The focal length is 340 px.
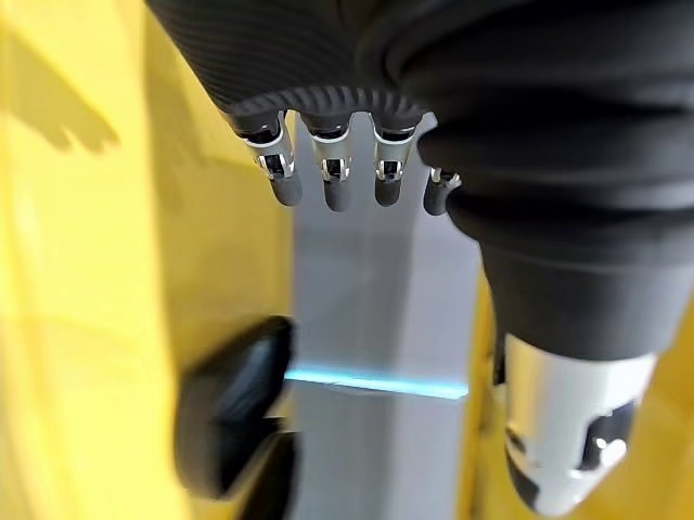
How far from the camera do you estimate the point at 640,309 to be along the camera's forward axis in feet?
0.196

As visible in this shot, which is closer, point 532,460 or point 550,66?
point 550,66

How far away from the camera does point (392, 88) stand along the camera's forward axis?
7.3cm

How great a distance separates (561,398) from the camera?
0.239 ft

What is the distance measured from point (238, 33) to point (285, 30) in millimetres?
12

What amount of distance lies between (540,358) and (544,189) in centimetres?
3.6

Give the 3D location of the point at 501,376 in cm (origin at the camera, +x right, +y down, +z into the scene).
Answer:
(3.9, 2.6, 8.9)

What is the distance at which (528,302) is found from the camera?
6.8 cm

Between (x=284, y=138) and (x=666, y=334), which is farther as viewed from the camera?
(x=284, y=138)

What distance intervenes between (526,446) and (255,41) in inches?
4.48

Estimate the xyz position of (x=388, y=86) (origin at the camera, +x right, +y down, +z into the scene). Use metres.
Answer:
(0.007, -0.041, 0.073)

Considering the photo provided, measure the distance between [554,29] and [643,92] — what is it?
0.015 meters

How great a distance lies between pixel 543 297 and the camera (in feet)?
0.216

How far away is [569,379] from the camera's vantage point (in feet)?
0.232

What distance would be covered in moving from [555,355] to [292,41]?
8.7cm

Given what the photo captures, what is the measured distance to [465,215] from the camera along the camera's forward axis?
71 millimetres

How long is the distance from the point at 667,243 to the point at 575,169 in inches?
0.76

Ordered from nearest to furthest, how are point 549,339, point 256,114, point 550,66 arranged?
point 550,66
point 549,339
point 256,114

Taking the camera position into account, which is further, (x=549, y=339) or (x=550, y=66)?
(x=549, y=339)

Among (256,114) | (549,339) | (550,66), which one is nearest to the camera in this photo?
(550,66)

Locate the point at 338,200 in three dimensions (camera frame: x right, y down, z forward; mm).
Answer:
(-10, -50, 214)

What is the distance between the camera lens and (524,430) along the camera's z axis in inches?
3.23

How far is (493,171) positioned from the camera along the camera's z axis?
0.195 feet
